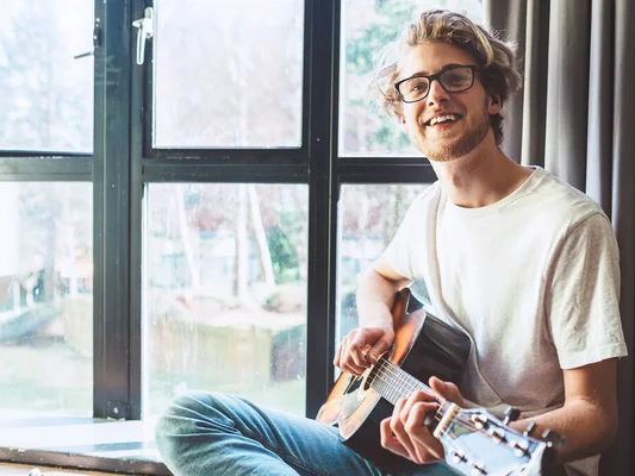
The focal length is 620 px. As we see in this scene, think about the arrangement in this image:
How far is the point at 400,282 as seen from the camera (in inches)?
57.6

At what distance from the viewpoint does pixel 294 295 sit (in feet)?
5.83

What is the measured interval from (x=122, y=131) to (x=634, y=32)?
133cm

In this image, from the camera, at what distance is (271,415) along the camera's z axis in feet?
4.35

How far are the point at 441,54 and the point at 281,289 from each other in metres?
0.86

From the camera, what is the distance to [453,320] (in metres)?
1.25

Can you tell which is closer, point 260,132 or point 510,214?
point 510,214

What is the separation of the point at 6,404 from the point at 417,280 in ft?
4.63

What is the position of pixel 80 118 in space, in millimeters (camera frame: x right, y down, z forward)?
(-710, -359, 1866)

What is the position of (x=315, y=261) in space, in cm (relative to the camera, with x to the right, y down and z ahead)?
(-1, 6, 168)

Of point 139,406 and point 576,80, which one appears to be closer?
point 576,80

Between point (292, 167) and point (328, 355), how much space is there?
20.8 inches

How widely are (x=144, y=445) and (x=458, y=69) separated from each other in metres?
1.27

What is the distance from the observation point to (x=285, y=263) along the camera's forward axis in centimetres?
177

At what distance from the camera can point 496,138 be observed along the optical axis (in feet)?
4.19

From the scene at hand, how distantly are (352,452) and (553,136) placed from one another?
0.78 metres

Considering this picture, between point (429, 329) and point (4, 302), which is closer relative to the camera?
point (429, 329)

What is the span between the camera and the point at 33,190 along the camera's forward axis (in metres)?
1.91

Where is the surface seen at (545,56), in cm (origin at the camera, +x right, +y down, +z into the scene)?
(49, -39, 131)

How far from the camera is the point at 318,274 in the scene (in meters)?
1.68

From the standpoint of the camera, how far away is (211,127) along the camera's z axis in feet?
5.83
